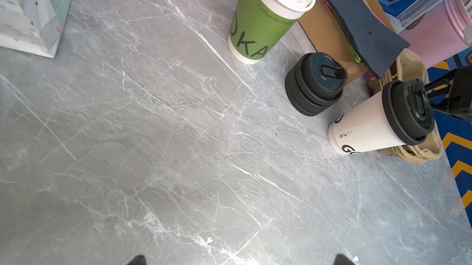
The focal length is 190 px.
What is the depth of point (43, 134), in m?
0.182
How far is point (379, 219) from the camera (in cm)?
35.7
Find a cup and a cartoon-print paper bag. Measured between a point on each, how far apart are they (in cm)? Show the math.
Cup: pixel (392, 119), depth: about 24.6 cm
Cartoon-print paper bag: pixel (19, 18), depth: about 15.4 cm
Difference across the image: about 37.9 cm
Depth difference = 24.6 - 15.4 = 9.2 cm
Total distance = sqrt(difference across the image^2 + depth difference^2) = sqrt(37.9^2 + 9.2^2) = 39.0 cm
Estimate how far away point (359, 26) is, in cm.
38.5
